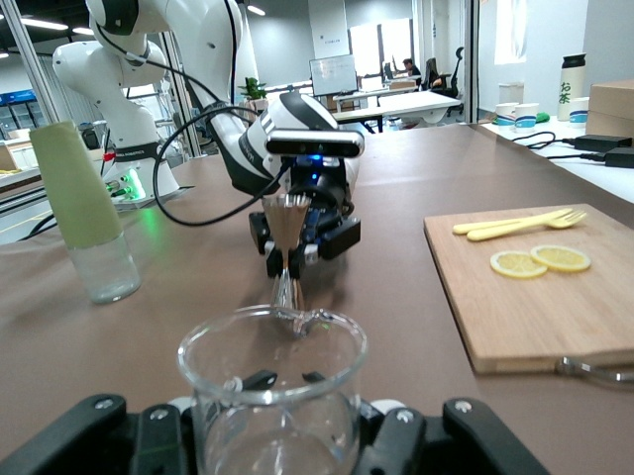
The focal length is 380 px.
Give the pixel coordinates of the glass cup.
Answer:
(272, 390)

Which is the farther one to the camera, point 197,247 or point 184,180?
point 184,180

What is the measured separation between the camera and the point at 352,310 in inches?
16.63

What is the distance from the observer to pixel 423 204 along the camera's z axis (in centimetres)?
71.0

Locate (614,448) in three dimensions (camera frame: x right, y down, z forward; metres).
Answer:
(0.185, 0.131, 0.239)

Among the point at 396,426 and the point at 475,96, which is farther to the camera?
the point at 475,96

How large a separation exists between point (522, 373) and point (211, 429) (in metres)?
0.281

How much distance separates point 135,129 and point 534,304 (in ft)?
3.137

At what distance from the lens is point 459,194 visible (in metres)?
0.730

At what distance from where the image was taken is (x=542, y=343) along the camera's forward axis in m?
0.308

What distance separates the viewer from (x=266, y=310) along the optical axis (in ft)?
0.548

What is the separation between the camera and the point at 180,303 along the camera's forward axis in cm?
49.1

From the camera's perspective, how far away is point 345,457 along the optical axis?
8.8 cm

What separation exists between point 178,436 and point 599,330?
34.2cm

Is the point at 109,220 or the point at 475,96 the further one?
the point at 475,96

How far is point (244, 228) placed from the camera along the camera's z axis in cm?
72.6

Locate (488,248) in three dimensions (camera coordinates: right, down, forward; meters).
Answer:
(0.208, 0.012, 0.470)

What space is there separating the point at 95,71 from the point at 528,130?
4.004 ft
